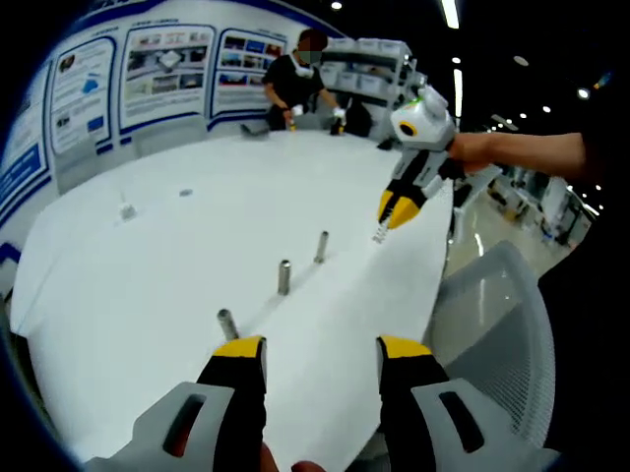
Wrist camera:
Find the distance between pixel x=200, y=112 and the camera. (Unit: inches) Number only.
64.3
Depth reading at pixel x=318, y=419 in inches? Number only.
6.3
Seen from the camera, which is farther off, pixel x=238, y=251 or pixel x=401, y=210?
pixel x=238, y=251
